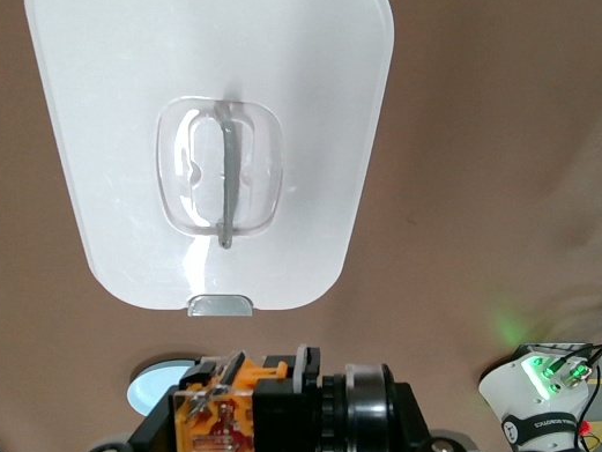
Input: How long would a straight line from the spot at x=25, y=275 to the spot at x=358, y=404 be? Measure in cm.
Output: It comes to 61.0 cm.
Input: depth from camera for the spot at x=79, y=306
Measure in cm.
Output: Its depth is about 64.9 cm.
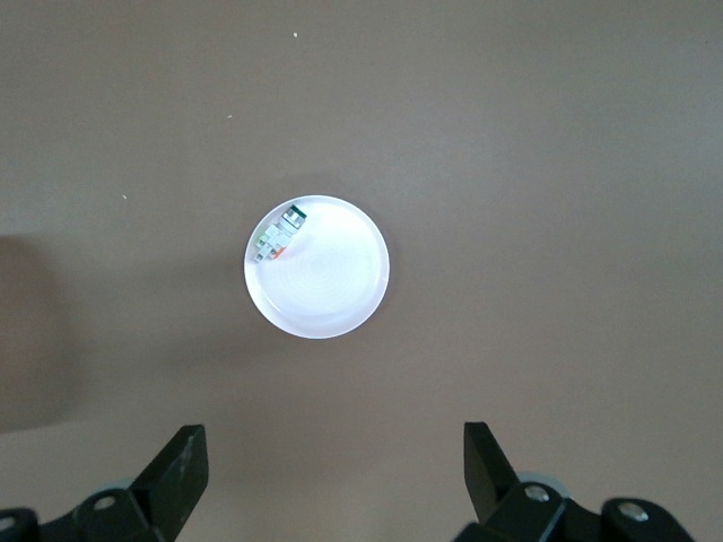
Input: How long would a straight line from the spot at x=284, y=235 to the spot at x=355, y=262 be? Measure in cm.
Output: It comes to 9.9 cm.
Input: depth from camera for the spot at x=184, y=200
Measure in cm.
Output: Its depth is about 55.2 cm.
